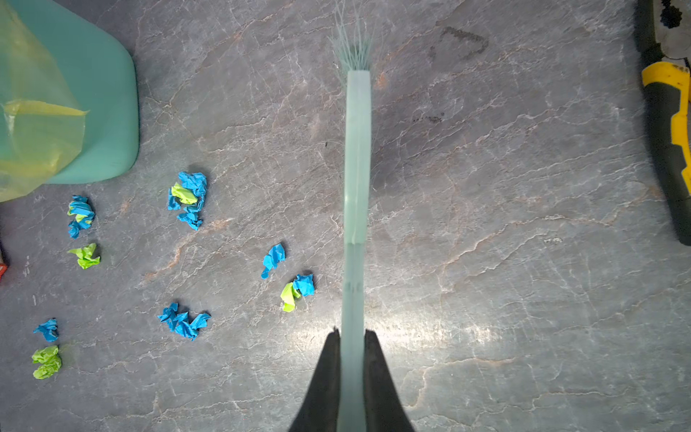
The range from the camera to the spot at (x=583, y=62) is 194 mm.
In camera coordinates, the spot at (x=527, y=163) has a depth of 206 mm.
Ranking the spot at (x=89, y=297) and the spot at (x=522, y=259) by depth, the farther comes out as the spot at (x=89, y=297).
